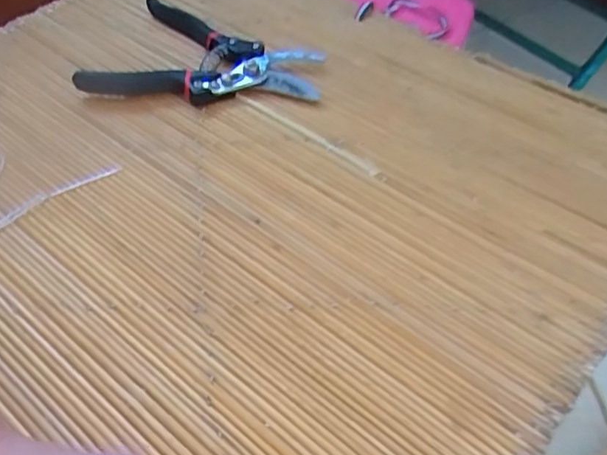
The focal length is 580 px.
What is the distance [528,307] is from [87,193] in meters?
0.293

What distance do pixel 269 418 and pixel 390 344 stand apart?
0.282ft

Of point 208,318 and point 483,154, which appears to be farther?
point 483,154

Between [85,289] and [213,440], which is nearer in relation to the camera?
[213,440]

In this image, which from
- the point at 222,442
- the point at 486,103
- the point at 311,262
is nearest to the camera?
the point at 222,442

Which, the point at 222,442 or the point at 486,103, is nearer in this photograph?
the point at 222,442

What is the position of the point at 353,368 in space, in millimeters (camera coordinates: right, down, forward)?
(26, 79, 333)

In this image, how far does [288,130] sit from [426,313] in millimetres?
180

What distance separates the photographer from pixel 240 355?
32.8 centimetres

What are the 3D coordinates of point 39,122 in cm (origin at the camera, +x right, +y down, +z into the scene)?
(-20.8, -8.4, 42.9)

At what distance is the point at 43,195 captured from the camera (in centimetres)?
38.2

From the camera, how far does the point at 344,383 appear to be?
0.325 metres

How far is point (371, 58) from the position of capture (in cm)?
53.6

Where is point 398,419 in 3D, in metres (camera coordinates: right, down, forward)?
(0.047, 0.101, 0.314)

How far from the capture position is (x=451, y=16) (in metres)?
0.617

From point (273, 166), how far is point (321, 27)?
7.52 inches

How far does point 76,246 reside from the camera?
14.34 inches

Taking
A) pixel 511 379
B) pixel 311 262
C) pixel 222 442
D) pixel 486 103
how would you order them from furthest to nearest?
pixel 486 103, pixel 311 262, pixel 511 379, pixel 222 442

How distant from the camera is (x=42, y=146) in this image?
41.4cm

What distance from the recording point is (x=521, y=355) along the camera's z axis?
13.87 inches

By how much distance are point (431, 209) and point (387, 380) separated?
141 millimetres

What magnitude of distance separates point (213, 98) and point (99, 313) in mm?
211

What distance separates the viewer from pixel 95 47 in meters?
0.495
